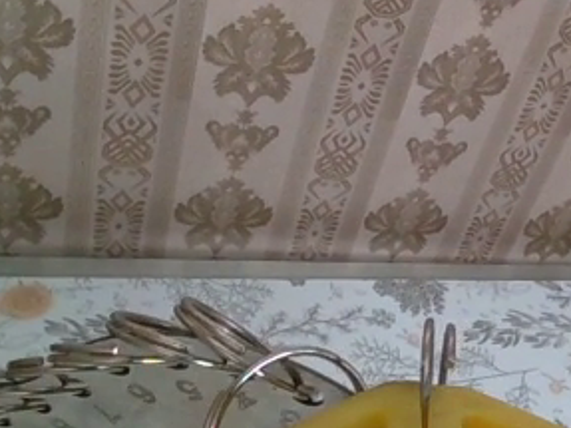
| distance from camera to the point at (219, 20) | 18.4 inches. |
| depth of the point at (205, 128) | 20.5 inches. |
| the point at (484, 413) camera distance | 3.2 inches. |
